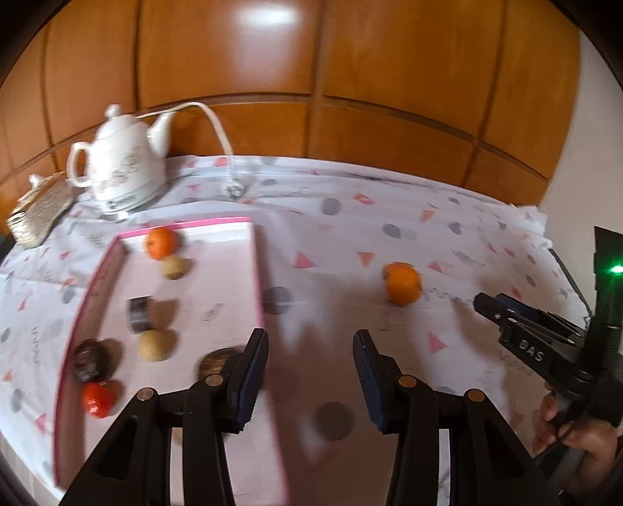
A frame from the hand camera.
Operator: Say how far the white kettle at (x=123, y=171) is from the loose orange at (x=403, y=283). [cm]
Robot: 42.2
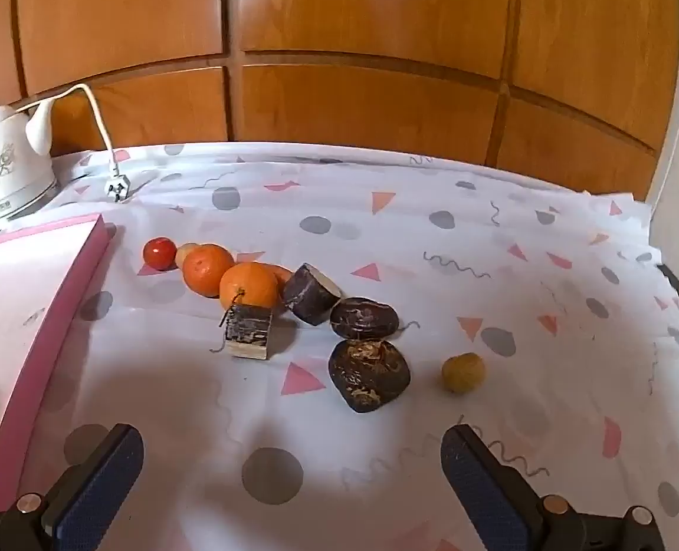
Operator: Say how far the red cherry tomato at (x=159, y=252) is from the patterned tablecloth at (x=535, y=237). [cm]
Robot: 40.0
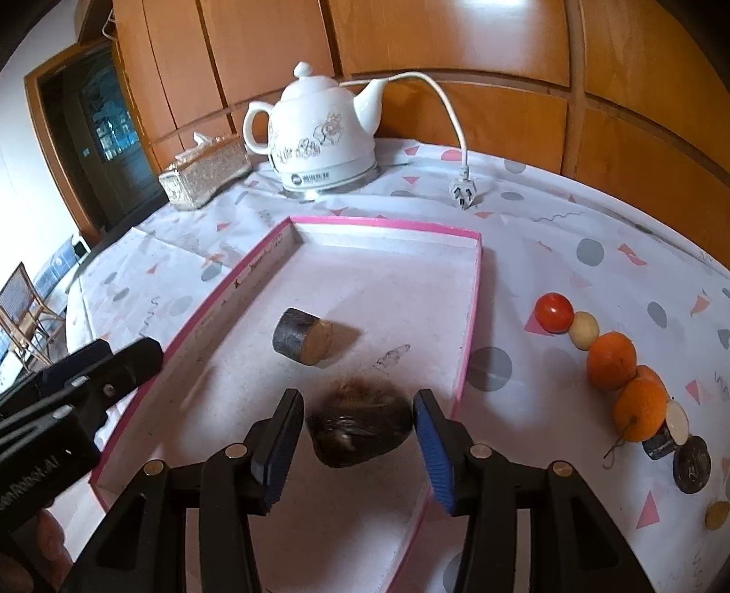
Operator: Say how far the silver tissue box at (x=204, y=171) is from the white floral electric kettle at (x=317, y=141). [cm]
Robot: 28.4
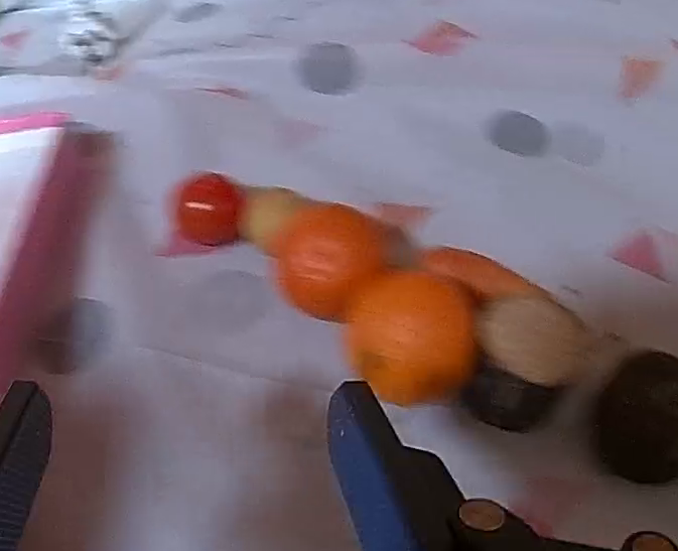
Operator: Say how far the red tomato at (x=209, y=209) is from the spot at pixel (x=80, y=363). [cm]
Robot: 7.4
